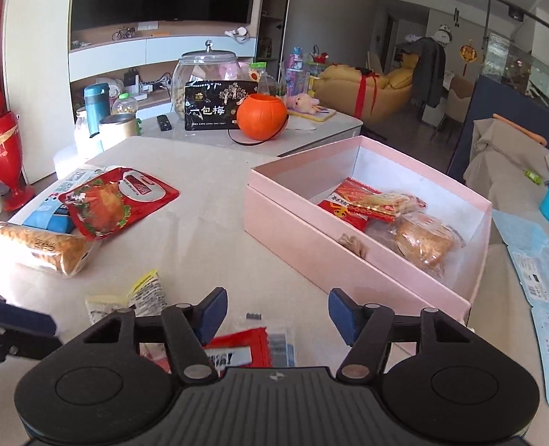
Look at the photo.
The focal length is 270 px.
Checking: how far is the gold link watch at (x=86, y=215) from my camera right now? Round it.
I'd need a view that shows the gold link watch, and this one doesn't.

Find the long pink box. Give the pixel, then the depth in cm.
(x=345, y=254), 17 cm

